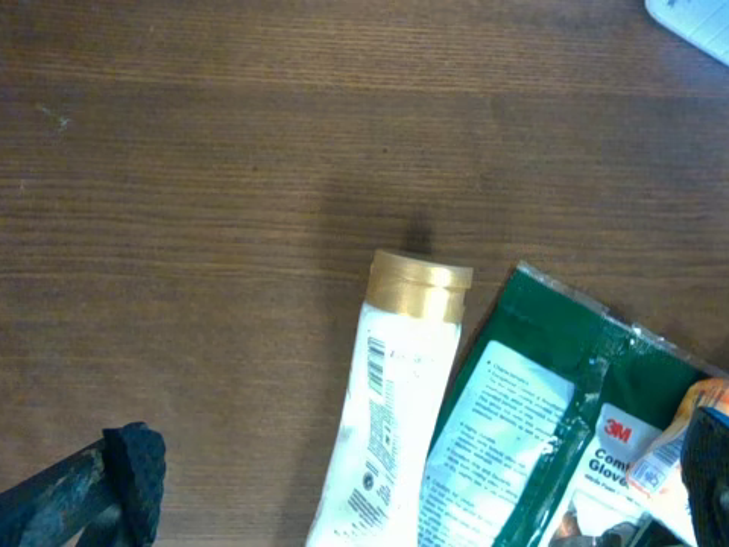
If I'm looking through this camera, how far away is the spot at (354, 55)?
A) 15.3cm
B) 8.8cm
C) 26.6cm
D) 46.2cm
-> C
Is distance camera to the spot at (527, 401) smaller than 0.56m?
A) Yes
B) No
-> A
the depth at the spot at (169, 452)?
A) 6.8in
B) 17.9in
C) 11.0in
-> C
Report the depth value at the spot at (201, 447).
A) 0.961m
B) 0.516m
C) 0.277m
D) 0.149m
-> C
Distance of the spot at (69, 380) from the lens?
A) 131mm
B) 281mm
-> B
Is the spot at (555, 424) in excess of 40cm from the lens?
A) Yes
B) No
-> B
